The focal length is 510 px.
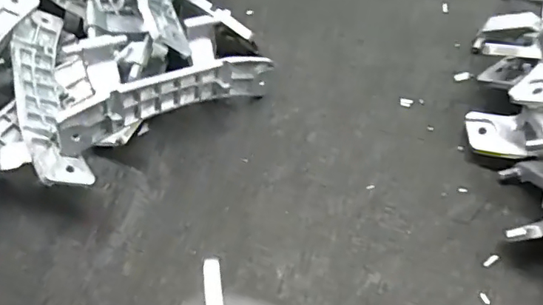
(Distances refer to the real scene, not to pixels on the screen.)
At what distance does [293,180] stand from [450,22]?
0.200m

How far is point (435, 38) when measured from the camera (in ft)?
1.339

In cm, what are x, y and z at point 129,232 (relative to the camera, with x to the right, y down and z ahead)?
(-9.0, 5.0, 32.1)

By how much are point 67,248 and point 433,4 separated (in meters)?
0.342

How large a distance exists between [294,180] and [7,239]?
0.185 meters

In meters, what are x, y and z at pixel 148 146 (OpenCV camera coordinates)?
(-0.087, -0.004, 0.356)

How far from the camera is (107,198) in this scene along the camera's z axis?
333 millimetres

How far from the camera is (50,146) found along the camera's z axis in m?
0.299

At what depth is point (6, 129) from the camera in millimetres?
327

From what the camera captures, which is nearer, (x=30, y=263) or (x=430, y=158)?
(x=30, y=263)

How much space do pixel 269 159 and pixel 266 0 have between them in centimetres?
16.0

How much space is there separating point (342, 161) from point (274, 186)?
5.1 centimetres

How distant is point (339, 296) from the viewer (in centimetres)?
29.8

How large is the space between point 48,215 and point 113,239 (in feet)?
0.159

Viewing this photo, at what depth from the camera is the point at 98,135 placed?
0.305 m

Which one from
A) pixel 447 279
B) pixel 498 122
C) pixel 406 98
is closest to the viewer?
pixel 447 279

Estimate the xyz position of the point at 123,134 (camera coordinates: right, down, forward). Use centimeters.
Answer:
(-10.0, -1.2, 34.3)

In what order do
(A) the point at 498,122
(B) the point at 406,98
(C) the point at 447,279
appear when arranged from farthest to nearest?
(B) the point at 406,98 > (A) the point at 498,122 > (C) the point at 447,279

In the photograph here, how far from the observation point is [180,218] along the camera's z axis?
32.5 cm

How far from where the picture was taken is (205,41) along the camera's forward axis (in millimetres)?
361

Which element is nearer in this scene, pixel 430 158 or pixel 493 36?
pixel 430 158

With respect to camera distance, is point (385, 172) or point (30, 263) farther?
point (385, 172)

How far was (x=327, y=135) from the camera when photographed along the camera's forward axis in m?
0.360
